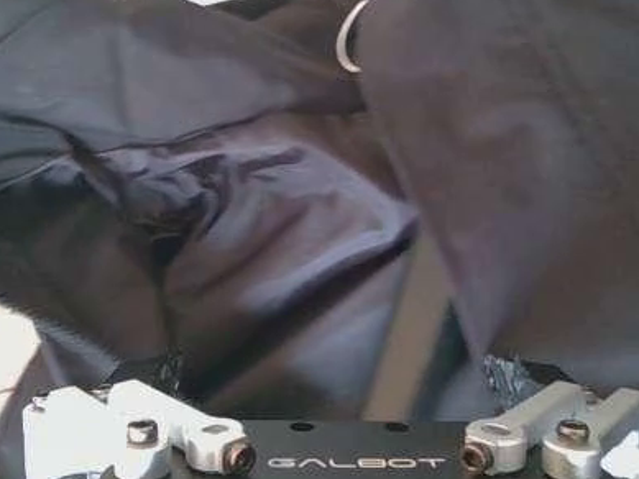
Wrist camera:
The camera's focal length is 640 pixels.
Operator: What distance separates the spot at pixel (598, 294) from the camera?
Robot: 20.7 cm
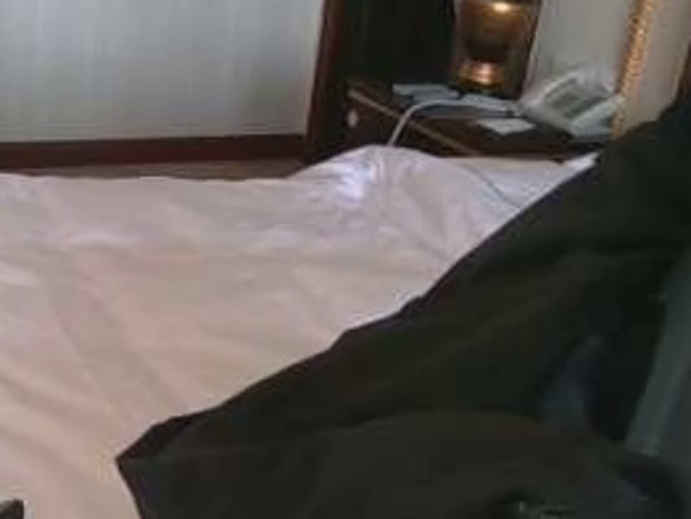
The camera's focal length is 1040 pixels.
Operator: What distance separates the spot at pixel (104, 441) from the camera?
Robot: 98.8 cm
